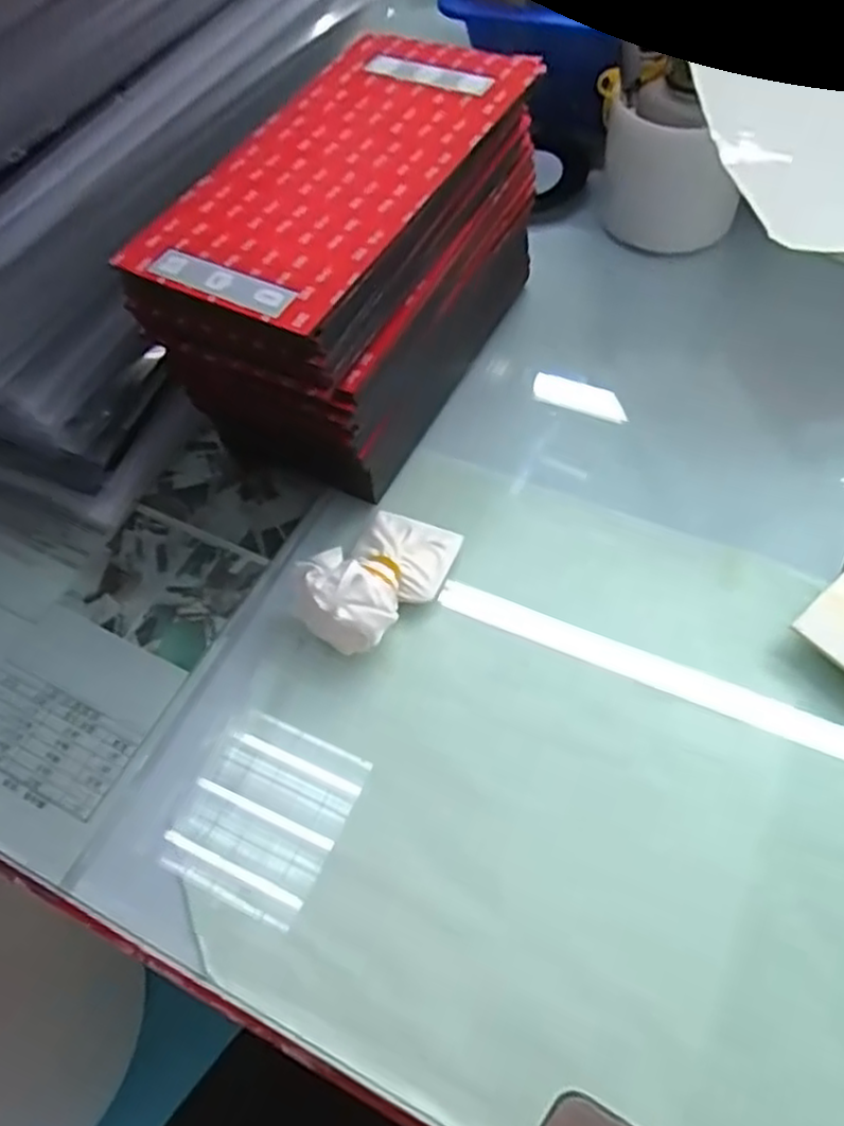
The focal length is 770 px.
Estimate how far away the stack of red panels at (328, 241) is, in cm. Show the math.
Edge pixels: (181, 386), (543, 67)
Real size: about 25.1 cm
Size in the image = sqrt((543 - 181)^2 + (386 - 67)^2) = 482 px
Depth = focal length * real size / size in the image = 770 * 25.1 / 482 = 40.1 cm
